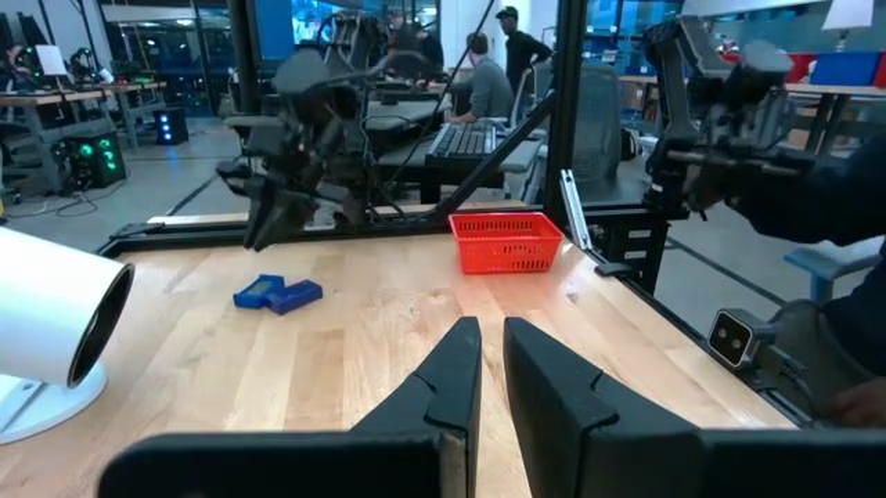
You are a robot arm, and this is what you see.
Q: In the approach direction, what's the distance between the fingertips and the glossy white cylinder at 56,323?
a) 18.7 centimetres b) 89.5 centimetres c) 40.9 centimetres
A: a) 18.7 centimetres
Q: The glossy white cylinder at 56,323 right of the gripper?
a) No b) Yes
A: a) No
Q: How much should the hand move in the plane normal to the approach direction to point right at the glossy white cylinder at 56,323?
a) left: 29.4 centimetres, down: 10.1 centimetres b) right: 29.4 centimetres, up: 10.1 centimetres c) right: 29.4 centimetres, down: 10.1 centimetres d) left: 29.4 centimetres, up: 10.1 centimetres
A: a) left: 29.4 centimetres, down: 10.1 centimetres
